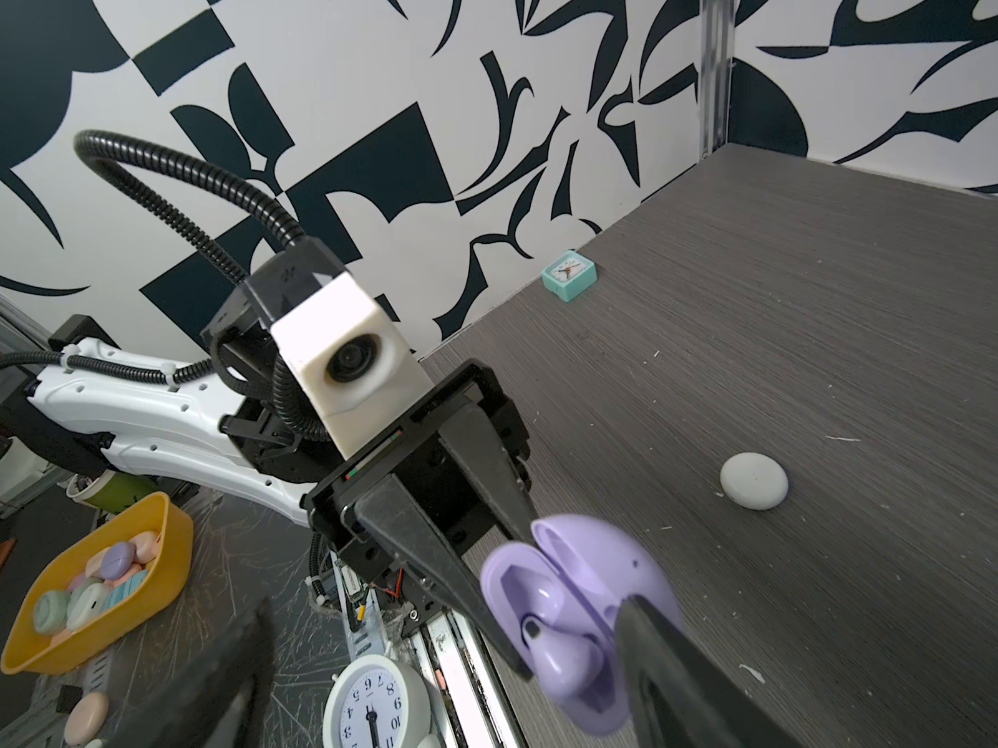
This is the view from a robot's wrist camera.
Prompt: Quick one: gripper-relative move to the earbud at (569, 658), all three components? (Unit: cm)
Response: 3.0 cm to the right, 1.3 cm down and 0.1 cm back.

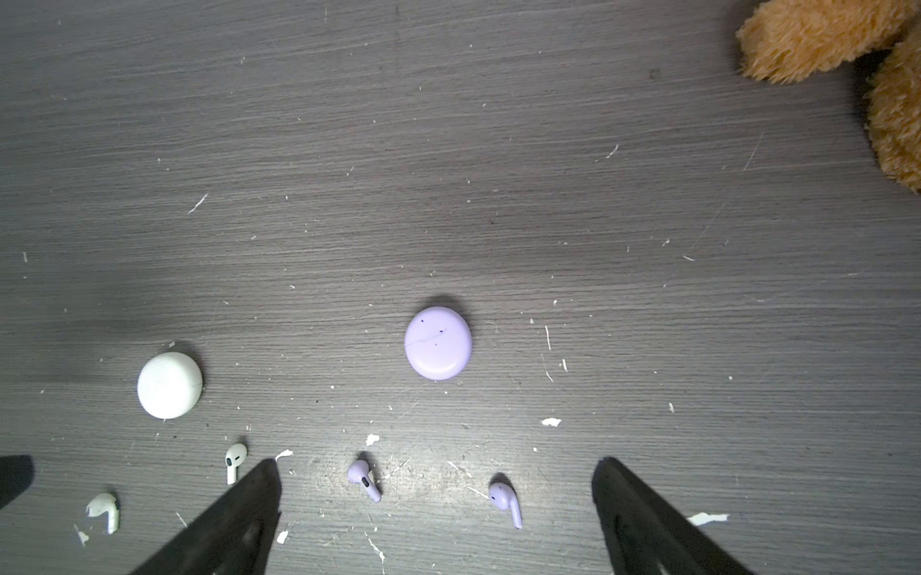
Prompt: Quick one: gripper-relative move to the purple earbud at (503, 498), all three components? (Unit: cm)
Response: 4.7 cm to the right, 13.5 cm down and 7.8 cm forward.

